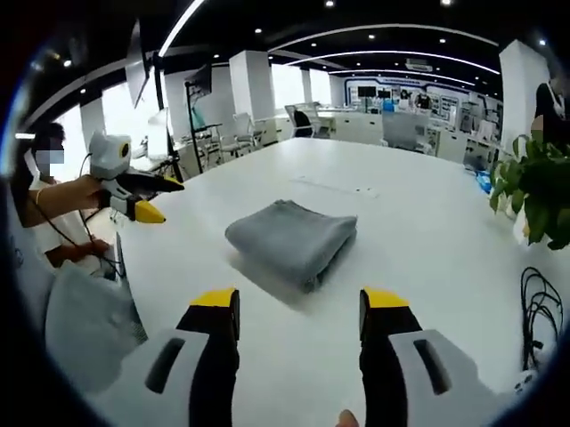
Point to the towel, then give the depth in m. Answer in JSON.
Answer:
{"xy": [294, 238], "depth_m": 0.285}

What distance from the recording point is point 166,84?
3.13m

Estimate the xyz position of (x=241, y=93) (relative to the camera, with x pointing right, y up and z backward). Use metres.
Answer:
(-1.300, 2.841, -3.960)

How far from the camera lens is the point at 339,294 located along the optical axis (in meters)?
0.25

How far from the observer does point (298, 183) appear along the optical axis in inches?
23.29

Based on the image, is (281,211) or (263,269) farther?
(281,211)

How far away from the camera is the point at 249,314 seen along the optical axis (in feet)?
0.77

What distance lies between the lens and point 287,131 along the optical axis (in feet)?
12.09

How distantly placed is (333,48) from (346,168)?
18.720 feet

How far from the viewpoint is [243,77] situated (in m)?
3.69

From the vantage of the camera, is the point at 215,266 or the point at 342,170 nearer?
the point at 215,266

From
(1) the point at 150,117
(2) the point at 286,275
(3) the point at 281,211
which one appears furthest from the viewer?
(1) the point at 150,117

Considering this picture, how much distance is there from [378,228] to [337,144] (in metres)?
0.75

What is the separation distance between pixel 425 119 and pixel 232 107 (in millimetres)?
4689

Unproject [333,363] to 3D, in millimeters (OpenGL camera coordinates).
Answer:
(46, -184, -163)

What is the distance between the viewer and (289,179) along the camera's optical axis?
0.63 m

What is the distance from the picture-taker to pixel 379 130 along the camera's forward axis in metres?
2.24

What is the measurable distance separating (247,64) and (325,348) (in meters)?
5.04
